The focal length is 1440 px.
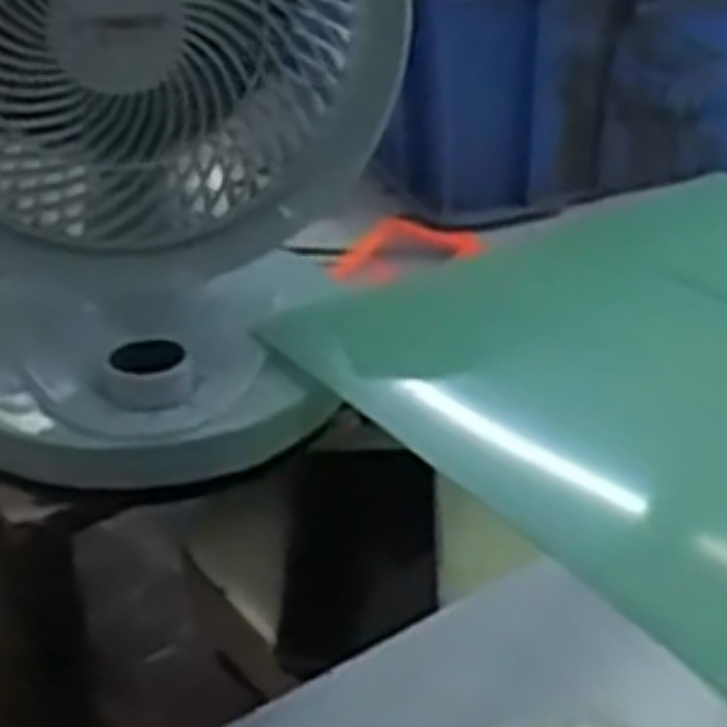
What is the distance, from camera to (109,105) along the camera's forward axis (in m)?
0.570

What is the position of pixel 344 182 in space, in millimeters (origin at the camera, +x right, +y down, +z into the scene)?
(-8, -76, 601)

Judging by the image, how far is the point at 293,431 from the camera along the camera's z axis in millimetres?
634

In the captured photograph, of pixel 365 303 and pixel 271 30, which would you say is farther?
pixel 365 303

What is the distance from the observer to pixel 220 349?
2.116 feet

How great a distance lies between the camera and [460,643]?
0.483m

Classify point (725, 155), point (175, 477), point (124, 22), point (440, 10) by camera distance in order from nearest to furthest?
point (124, 22)
point (175, 477)
point (440, 10)
point (725, 155)

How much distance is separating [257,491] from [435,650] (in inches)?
9.03

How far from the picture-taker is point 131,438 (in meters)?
0.612

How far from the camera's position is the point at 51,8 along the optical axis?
542 mm

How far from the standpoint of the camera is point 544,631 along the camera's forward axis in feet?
1.598

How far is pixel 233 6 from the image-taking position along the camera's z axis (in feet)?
1.835

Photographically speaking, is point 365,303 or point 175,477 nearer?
point 175,477

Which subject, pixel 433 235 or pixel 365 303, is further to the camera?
pixel 433 235

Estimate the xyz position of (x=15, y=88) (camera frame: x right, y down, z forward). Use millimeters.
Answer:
(-137, -108, 567)

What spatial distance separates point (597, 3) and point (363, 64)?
0.924ft

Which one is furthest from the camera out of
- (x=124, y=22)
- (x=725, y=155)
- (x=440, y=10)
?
(x=725, y=155)

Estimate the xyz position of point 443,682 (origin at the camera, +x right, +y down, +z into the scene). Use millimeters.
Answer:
(26, 103, 477)

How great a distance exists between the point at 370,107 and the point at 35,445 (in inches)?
8.07

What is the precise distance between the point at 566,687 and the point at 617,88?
45.4 cm

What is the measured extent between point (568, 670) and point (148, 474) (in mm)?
221

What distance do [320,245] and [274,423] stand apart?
19.6cm

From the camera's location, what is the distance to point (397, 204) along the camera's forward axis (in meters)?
0.862
